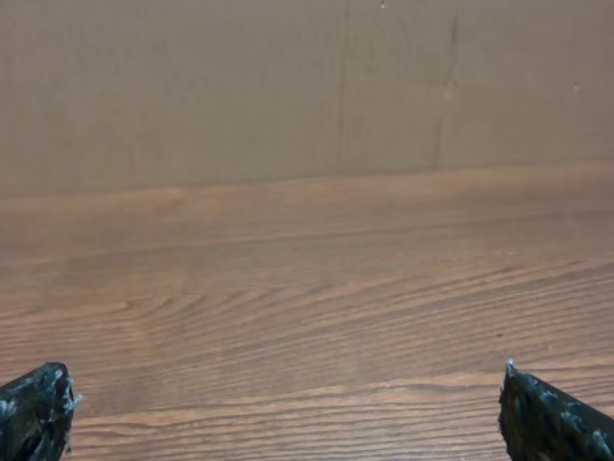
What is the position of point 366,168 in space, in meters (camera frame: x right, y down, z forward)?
(0.086, -0.089, 0.644)

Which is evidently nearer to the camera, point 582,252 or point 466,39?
point 582,252

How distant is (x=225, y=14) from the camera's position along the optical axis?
1.722 ft

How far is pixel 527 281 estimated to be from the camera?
415mm

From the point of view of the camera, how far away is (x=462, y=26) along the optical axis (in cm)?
57.4

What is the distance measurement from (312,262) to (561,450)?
368 mm

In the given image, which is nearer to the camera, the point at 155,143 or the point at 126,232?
the point at 126,232

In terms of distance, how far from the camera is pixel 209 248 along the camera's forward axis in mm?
464

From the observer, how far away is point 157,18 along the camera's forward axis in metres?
0.515

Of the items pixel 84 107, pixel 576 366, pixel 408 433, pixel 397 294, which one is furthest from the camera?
pixel 84 107

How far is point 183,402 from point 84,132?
41.4 cm

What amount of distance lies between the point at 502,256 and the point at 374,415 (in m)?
0.245

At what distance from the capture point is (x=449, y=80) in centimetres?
60.4

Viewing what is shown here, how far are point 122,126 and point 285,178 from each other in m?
0.226

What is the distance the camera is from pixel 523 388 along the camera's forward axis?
89mm

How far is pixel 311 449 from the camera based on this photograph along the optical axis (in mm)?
264

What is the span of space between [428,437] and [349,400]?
54 mm

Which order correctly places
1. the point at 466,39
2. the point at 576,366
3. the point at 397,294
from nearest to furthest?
the point at 576,366 < the point at 397,294 < the point at 466,39

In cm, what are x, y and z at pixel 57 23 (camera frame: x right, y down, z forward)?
(-29.0, -24.0, 50.1)

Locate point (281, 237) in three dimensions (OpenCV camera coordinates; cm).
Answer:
(-2.9, 0.8, 48.4)

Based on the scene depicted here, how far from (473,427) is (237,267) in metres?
0.248

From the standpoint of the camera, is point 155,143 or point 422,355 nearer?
point 422,355

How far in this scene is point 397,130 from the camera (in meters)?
0.626
